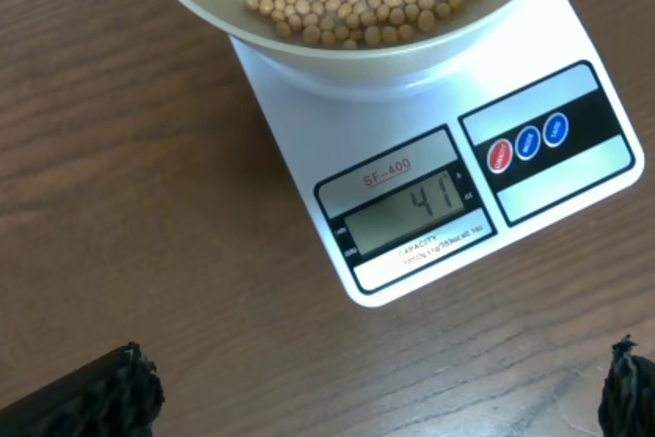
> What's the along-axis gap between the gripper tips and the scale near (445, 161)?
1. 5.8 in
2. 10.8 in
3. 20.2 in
1. 5.8 in
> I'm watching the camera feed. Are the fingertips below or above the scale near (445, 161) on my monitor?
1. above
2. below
2. below
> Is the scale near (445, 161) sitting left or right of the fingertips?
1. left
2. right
2. right
